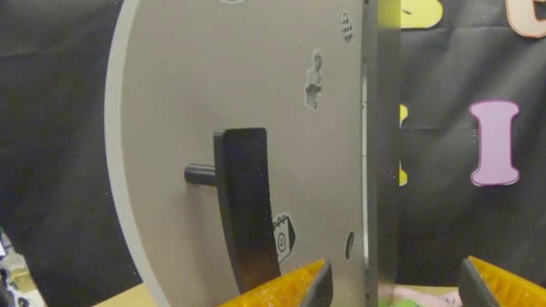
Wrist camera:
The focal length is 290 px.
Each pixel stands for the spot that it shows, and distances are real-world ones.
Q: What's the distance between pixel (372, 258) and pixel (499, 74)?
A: ~724 millimetres.
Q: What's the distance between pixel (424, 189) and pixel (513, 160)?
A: ~306 millimetres.
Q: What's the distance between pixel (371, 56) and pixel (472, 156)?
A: ~584 millimetres.
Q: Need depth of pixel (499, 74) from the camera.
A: ~648 millimetres.
